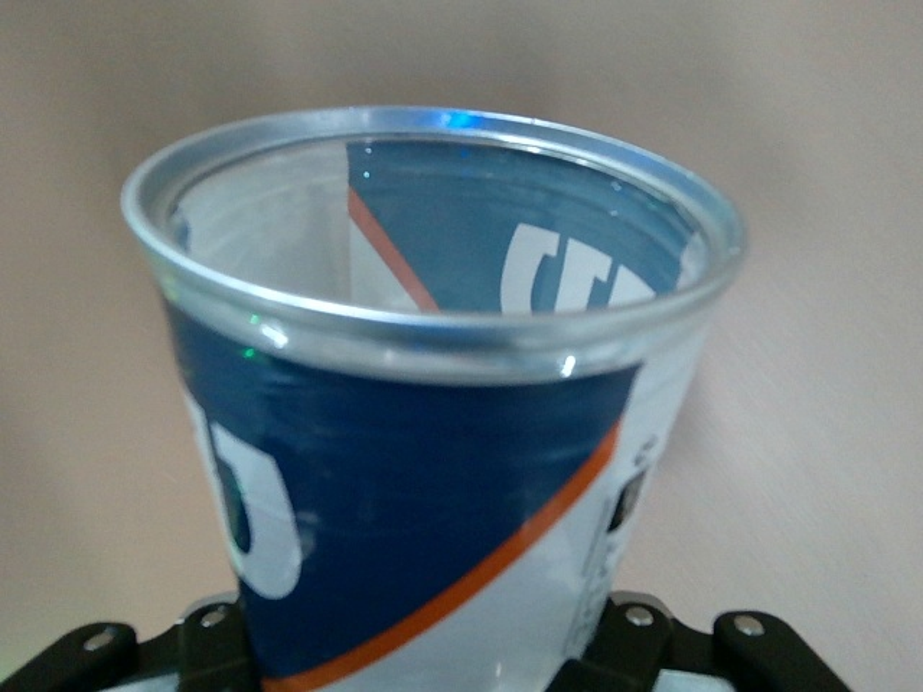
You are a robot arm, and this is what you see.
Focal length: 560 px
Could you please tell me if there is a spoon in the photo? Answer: No, there is no spoon in the photo.
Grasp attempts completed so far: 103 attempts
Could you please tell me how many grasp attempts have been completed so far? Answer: So far, 103 grasp attempts have been completed.
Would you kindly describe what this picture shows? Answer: A clear plastic cup with a blue, white and orange printed design stands in front of a plain, blurry beige background, with black gripper parts visible at the bottom.
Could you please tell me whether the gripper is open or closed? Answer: The gripper is open, with its two fingers spread apart on either side of the picture.
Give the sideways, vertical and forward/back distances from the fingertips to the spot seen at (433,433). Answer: 0.6 centimeters to the right, 5.8 centimeters up and 8.1 centimeters back, gripper frame.
